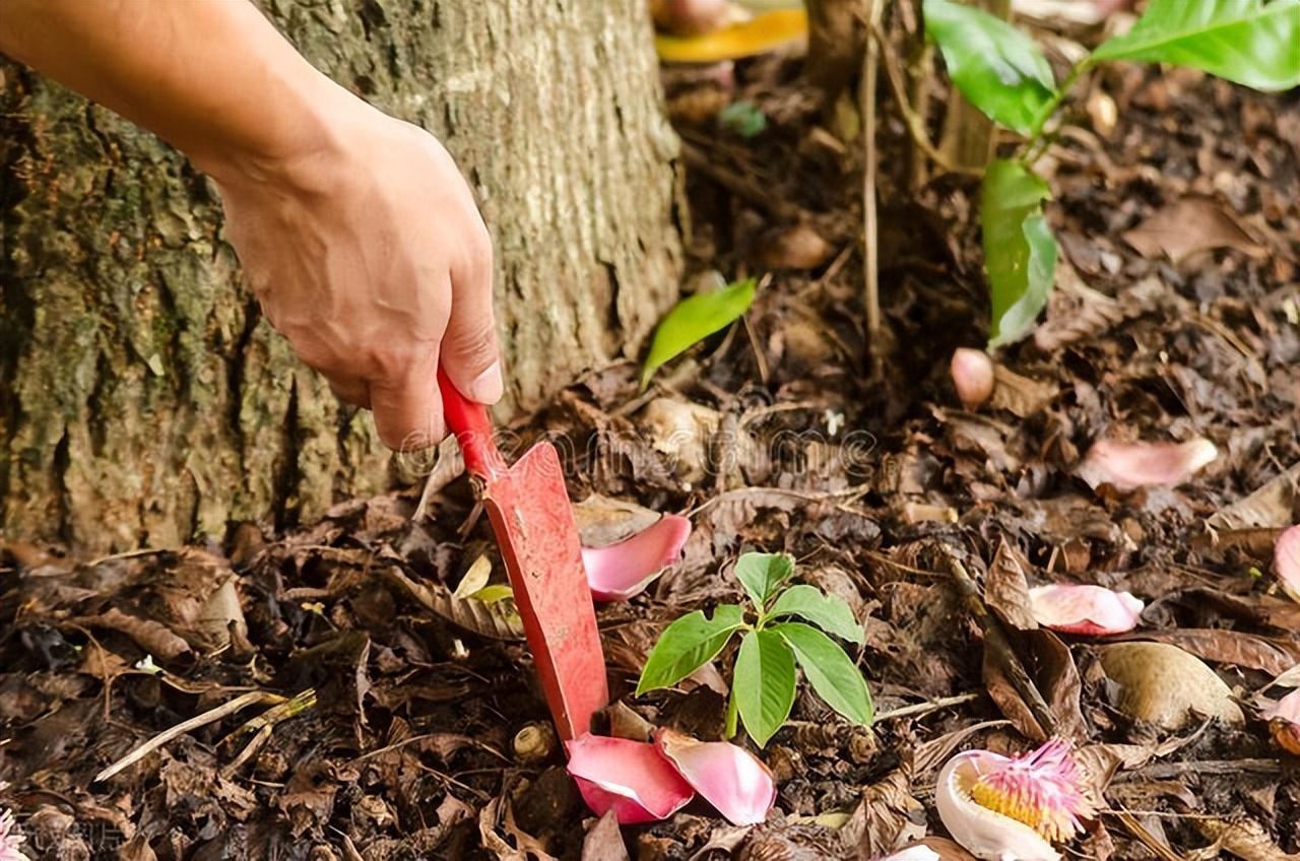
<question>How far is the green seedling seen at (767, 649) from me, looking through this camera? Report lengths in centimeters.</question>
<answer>64.7 cm</answer>
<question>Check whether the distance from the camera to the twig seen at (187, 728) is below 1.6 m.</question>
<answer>yes</answer>
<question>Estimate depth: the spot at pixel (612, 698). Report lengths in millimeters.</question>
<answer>700 mm</answer>
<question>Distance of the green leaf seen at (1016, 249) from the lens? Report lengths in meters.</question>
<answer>0.807 m</answer>
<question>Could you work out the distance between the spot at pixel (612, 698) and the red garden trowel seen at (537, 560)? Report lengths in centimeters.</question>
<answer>6.5 cm</answer>
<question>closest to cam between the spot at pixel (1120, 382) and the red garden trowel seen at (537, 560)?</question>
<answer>the red garden trowel seen at (537, 560)</answer>
